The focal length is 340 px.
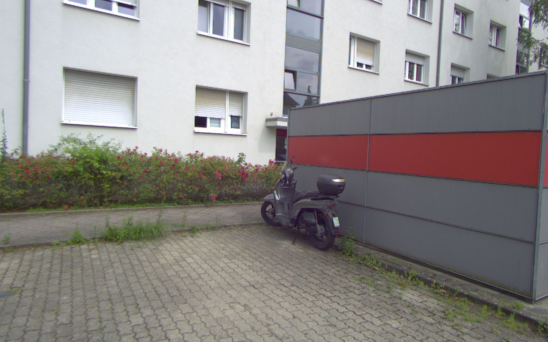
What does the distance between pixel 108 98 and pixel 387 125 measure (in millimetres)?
7405

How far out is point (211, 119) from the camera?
1067 centimetres

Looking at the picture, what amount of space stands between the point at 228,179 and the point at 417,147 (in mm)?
5319

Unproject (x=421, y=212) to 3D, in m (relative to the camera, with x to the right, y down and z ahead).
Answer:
(1.94, 0.53, 4.47)

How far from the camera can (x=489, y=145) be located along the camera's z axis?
12.4 feet

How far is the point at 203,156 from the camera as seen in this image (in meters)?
10.1

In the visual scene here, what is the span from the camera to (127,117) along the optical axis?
922cm

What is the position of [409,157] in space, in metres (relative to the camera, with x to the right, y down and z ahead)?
(1.85, -0.18, 4.62)

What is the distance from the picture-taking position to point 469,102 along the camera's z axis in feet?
12.9

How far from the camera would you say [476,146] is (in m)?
3.89

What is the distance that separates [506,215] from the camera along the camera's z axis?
3652 mm

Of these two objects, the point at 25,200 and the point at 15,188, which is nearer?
the point at 15,188

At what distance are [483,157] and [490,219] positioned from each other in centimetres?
66

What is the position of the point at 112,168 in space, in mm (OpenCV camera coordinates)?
(-3698, -47, 7618)

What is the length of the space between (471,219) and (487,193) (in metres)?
0.35

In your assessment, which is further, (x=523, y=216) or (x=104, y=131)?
(x=104, y=131)

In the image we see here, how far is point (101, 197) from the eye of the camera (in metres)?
7.57

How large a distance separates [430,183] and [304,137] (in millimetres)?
2792

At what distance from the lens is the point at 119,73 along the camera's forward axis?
8910 millimetres

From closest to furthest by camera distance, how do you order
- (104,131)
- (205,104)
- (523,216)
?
(523,216) < (104,131) < (205,104)

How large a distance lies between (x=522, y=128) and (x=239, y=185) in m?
6.50

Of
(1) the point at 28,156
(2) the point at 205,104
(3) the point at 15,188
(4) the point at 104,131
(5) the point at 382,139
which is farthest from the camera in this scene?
(2) the point at 205,104
